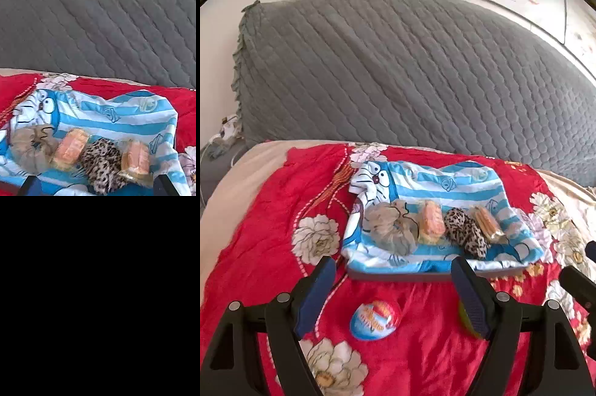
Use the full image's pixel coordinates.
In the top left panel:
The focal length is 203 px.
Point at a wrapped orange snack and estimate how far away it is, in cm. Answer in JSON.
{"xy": [71, 149], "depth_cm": 33.0}
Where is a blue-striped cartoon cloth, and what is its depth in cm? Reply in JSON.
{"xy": [117, 116], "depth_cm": 39.8}
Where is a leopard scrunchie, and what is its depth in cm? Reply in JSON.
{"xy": [104, 165], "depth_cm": 28.0}
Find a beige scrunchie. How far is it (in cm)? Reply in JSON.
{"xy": [33, 147], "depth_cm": 33.4}
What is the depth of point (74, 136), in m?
0.353
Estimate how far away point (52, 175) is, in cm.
32.0
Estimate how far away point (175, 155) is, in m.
0.281
